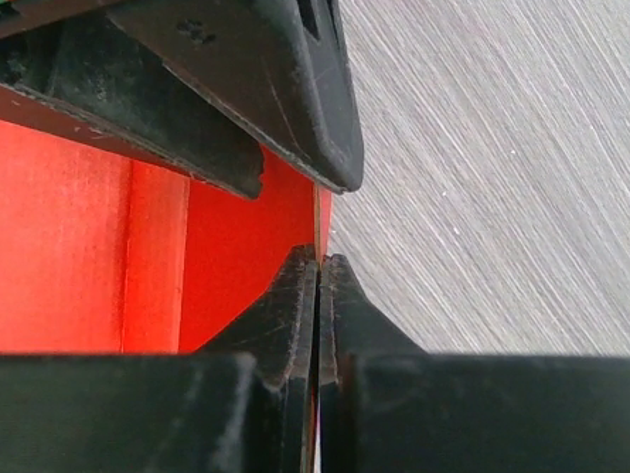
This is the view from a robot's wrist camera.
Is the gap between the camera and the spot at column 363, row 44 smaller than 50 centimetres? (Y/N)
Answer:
Y.
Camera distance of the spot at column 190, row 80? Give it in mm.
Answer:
Somewhere near 84 millimetres.
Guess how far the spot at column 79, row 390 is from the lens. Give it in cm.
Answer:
About 3.4 centimetres.
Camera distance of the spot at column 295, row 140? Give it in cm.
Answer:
That's 10.5 centimetres.
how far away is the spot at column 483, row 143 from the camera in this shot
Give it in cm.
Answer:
That's 31.3 centimetres.
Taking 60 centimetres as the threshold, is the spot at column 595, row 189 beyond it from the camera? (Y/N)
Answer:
N.
